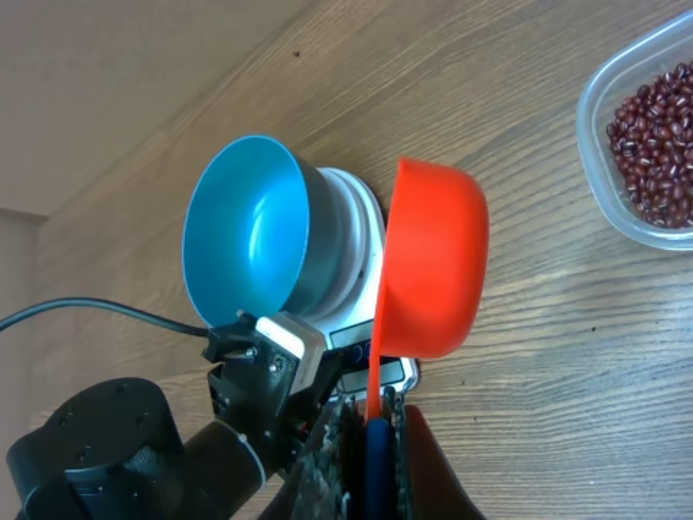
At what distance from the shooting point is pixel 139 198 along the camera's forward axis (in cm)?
74.1

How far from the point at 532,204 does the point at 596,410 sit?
0.150 meters

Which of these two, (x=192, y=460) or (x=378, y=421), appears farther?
(x=192, y=460)

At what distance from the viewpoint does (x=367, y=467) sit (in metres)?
0.067

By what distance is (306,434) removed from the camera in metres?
0.319

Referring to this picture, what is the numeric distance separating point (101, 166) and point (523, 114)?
0.719 meters

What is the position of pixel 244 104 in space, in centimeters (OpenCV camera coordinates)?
(-12.5, -19.3, 59.3)

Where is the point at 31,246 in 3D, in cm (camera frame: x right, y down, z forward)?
(-62.9, -2.8, 99.2)

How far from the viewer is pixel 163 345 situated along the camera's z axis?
646mm

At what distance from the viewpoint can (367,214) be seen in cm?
41.1

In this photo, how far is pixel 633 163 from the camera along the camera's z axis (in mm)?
260

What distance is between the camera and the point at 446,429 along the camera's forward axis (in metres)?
0.364

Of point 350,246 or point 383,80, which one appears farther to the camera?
point 383,80

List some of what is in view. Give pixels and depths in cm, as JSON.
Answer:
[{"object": "scoop", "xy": [428, 260], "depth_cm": 11.8}, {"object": "bowl", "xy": [254, 223], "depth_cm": 47.1}]

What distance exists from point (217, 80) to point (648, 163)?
1.804ft

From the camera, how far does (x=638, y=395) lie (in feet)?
0.918

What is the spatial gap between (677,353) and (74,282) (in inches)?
35.41

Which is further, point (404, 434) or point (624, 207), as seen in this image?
point (624, 207)
